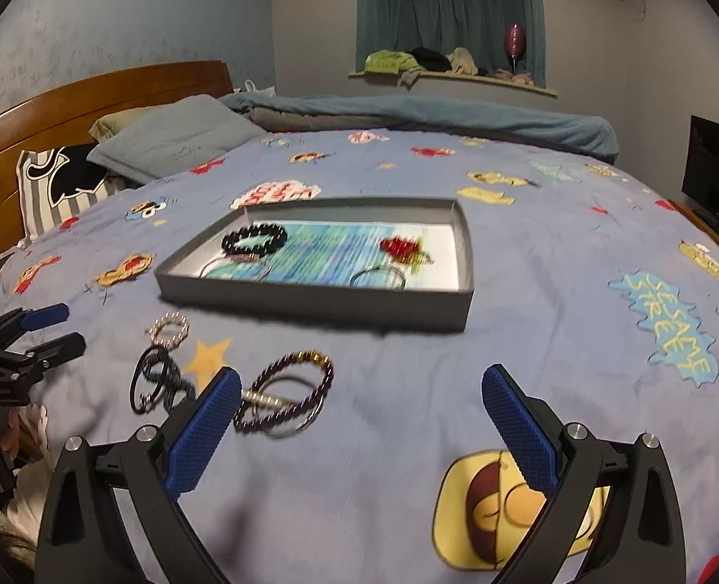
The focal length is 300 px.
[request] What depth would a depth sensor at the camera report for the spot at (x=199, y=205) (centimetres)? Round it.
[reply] 50
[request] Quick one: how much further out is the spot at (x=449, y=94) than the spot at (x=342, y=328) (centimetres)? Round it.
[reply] 161
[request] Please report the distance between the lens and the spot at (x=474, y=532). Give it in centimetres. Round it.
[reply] 10
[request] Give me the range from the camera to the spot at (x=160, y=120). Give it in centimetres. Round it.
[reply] 80
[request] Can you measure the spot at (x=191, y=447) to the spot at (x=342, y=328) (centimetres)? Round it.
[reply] 16
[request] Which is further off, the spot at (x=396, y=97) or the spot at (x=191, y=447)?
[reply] spot at (x=396, y=97)
